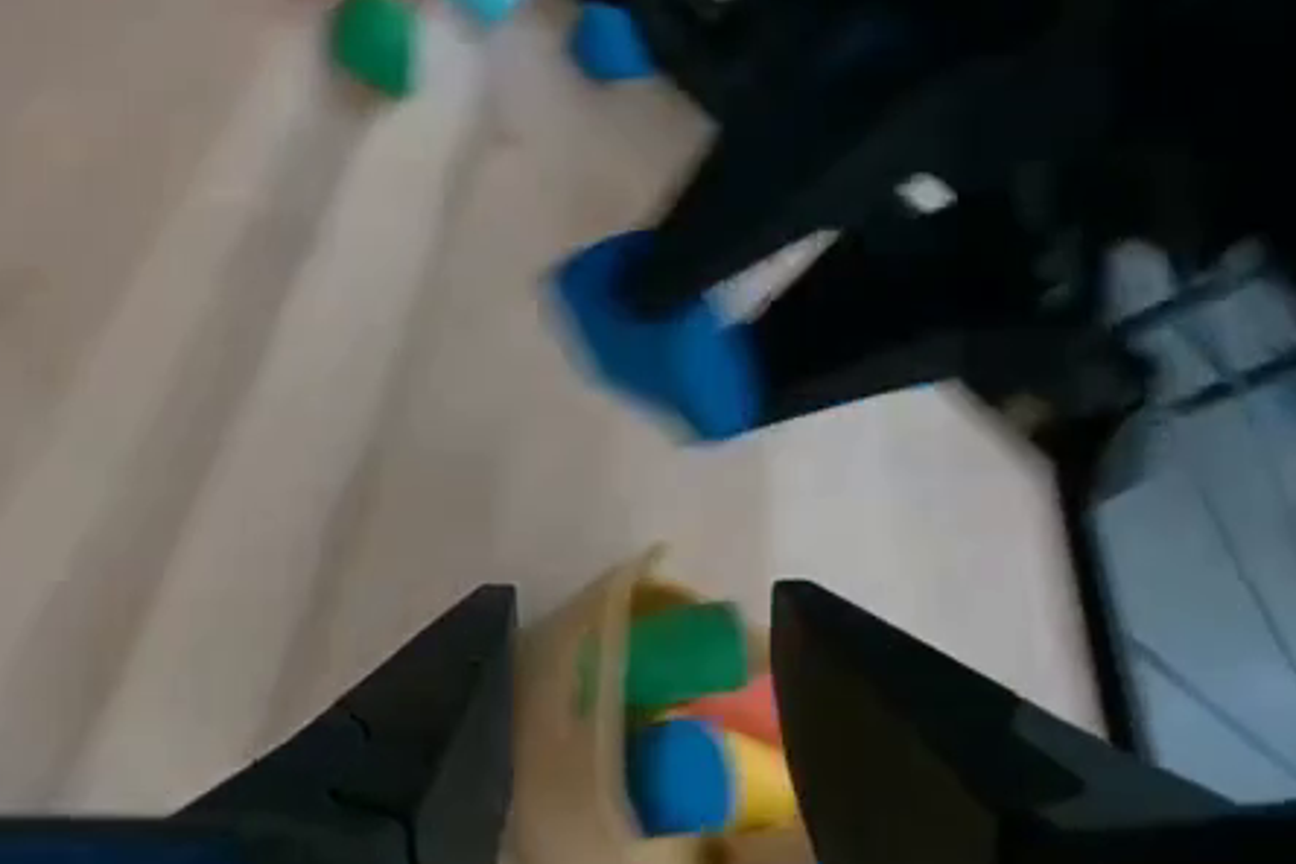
(1) Which side of the blue half-round block at (684, 801), right or left in the image, would need padding to protect it from a sideways knock against the green block at (372, 24)?
Solution: left
(2) To crop this photo so the blue half-round block at (684, 801) stays in but the green block at (372, 24) is cut off, which side should I trim from, left or right?
Solution: left
(3) If the photo were rotated 90 degrees clockwise, which would be further right: the blue half-round block at (684, 801) or the green block at (372, 24)?
Solution: the green block
